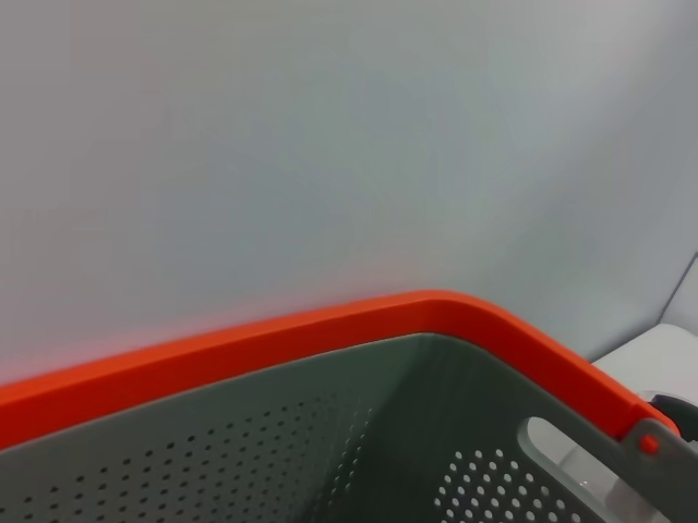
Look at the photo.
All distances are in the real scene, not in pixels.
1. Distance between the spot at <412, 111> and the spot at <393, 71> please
2.6cm.
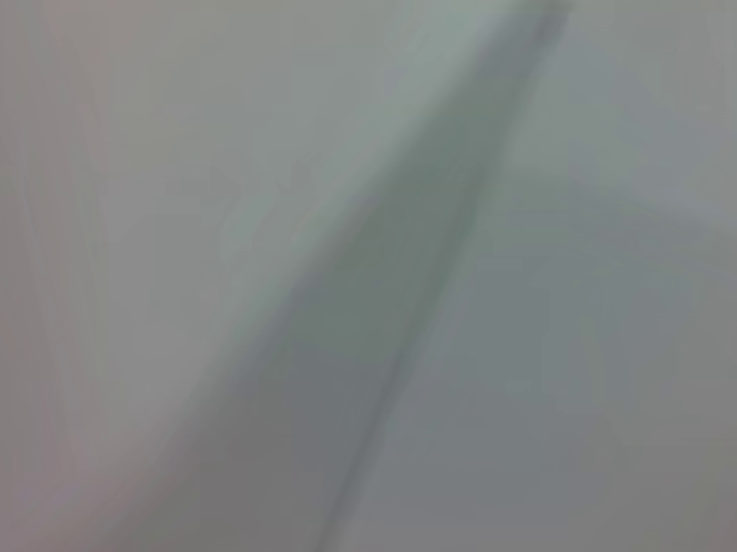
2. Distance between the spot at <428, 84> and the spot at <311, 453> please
31.7cm.
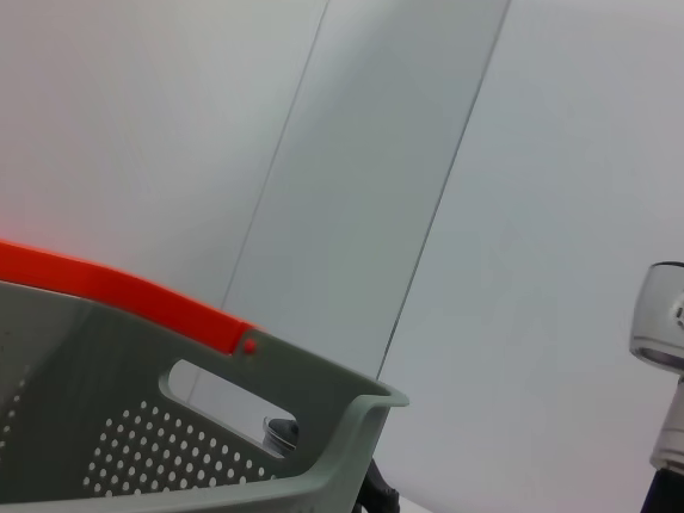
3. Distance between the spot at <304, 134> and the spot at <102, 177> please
22.4cm.
